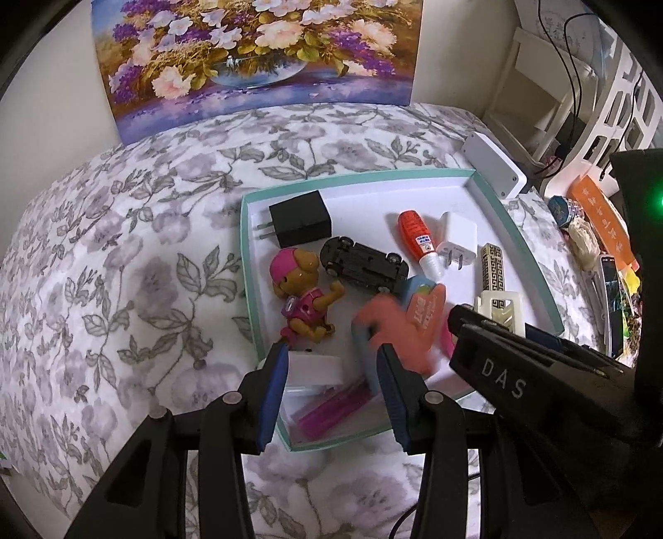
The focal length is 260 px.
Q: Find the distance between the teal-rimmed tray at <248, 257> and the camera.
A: 8.3 inches
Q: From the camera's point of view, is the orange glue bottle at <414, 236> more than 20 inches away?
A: No
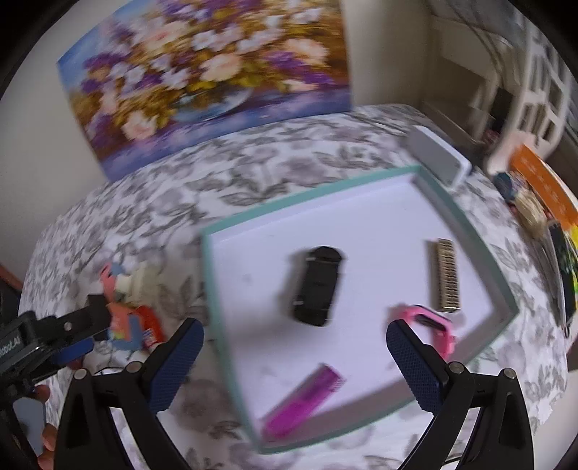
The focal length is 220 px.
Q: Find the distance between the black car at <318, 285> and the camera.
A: 7.4 inches
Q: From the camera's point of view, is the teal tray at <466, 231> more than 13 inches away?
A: No
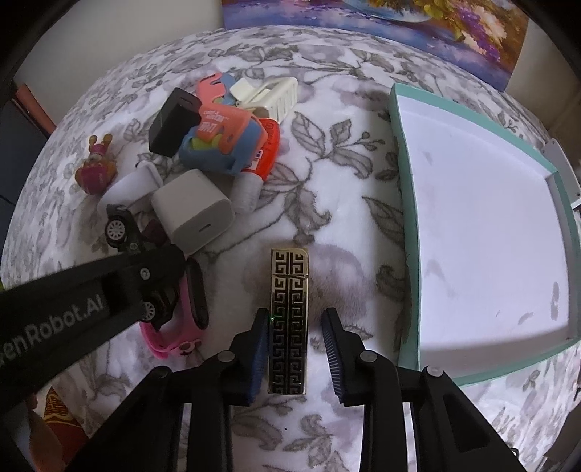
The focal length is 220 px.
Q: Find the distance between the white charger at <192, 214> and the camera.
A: 4.4 inches
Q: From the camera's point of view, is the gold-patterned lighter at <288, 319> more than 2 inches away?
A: Yes
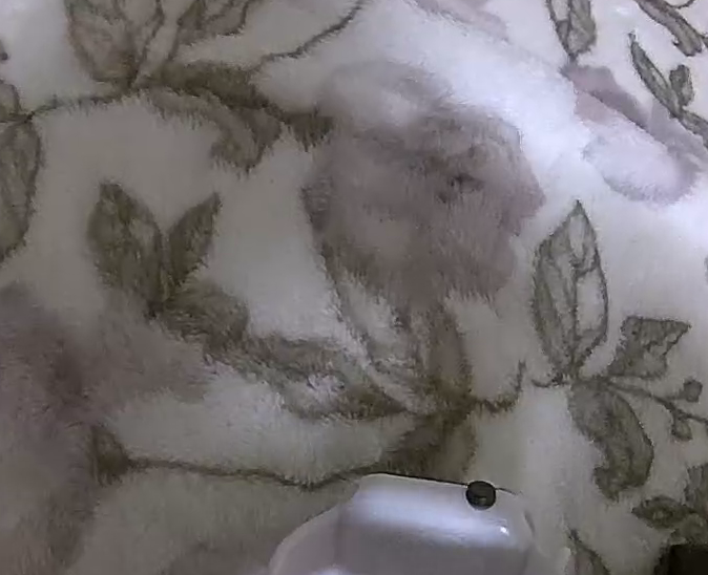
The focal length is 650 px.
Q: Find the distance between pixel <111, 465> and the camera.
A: 4.8 inches
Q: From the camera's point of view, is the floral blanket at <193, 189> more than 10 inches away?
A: No
